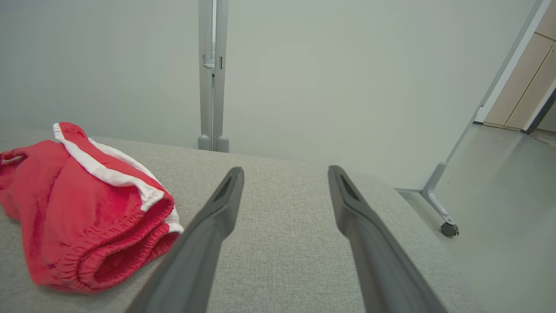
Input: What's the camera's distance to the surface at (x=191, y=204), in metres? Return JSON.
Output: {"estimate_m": 0.286}
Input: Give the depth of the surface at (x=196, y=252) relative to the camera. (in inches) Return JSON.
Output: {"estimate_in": 2.6}
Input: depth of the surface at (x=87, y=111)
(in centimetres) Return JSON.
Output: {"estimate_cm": 65.6}
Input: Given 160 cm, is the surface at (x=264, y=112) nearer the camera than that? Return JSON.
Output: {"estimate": true}
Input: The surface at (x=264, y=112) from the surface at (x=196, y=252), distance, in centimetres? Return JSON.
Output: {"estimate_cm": 66.7}
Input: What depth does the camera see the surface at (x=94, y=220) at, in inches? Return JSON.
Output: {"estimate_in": 7.0}
